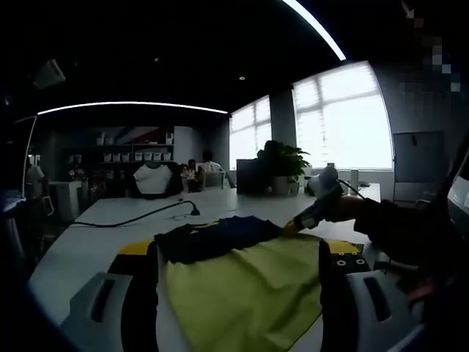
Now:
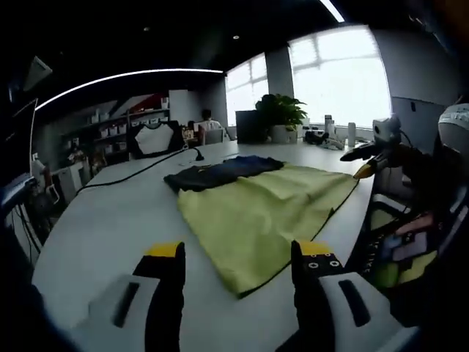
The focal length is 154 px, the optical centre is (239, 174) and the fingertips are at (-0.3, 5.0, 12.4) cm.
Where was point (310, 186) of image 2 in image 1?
[307, 272]
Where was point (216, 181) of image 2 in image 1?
[208, 252]
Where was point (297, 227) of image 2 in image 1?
[285, 325]
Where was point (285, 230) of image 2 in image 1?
[273, 331]
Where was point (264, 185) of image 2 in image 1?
[257, 266]
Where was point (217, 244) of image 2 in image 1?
[202, 340]
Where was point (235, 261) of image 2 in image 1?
out of view
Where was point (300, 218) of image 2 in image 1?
[292, 313]
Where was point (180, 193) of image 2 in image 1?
[168, 266]
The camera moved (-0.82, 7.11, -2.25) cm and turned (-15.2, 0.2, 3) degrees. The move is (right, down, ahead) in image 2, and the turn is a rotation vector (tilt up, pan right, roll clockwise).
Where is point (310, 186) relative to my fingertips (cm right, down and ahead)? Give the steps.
Match in image 1: (307, 272)
Lens distortion: too large to triangulate
Depth ≈ 27.6 cm
Right of the camera ≈ 13.6 cm
Down from the camera ≈ 2.4 cm
From the fingertips = (right, down, depth) − fingertips = (13.6, 2.4, 27.6) − (-0.3, 5.0, 12.4) = (13.9, -2.6, 15.2) cm
If I closed now, would that point be between the fingertips? no
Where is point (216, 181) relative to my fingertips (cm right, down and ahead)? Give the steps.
Match in image 1: (208, 252)
Lens distortion: too large to triangulate
Depth ≈ 34.4 cm
Right of the camera ≈ -5.3 cm
Down from the camera ≈ 1.6 cm
From the fingertips = (right, down, depth) − fingertips = (-5.3, 1.6, 34.4) − (-0.3, 5.0, 12.4) = (-5.0, -3.4, 22.0) cm
If I closed now, would that point be between the fingertips? no
